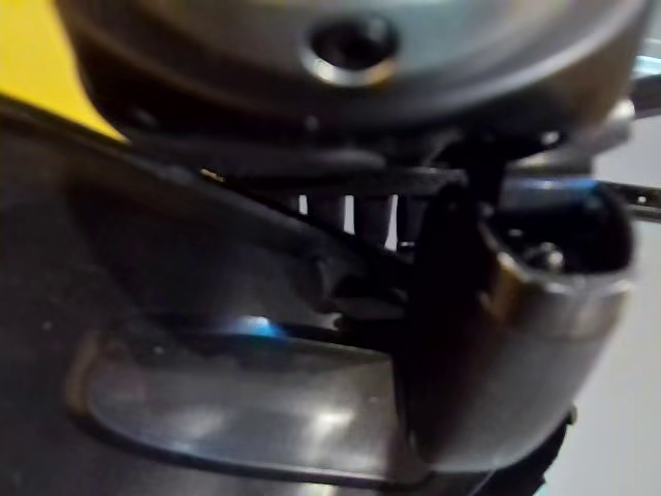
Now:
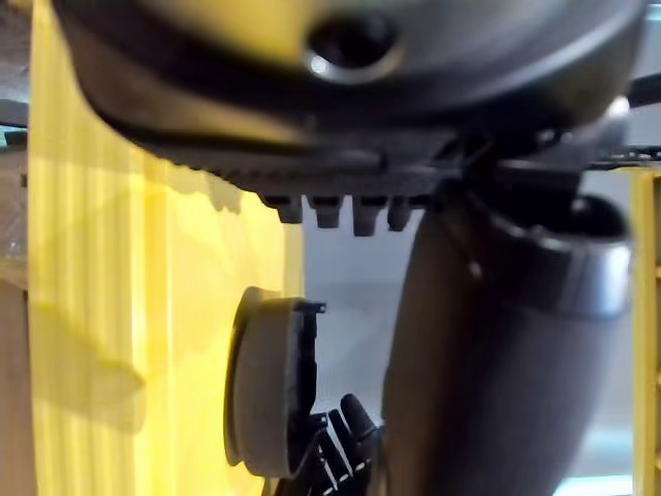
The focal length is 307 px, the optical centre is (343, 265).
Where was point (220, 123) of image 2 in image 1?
moved
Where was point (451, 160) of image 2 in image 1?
on the gripper
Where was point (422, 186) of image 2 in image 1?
on the gripper
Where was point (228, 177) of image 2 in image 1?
on the gripper
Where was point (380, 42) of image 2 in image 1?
on the gripper
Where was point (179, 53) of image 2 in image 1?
on the gripper
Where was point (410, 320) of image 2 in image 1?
on the gripper
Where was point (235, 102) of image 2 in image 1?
on the gripper
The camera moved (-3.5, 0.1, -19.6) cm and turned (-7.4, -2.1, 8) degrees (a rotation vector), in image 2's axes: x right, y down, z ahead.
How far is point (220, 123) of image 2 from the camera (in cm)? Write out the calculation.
In image 1: it moved, so can't triangulate
Depth by eye ≈ 4.6 cm
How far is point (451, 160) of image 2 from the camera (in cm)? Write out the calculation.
In image 1: it moves with the camera, so can't triangulate
Depth by eye ≈ 5.2 cm
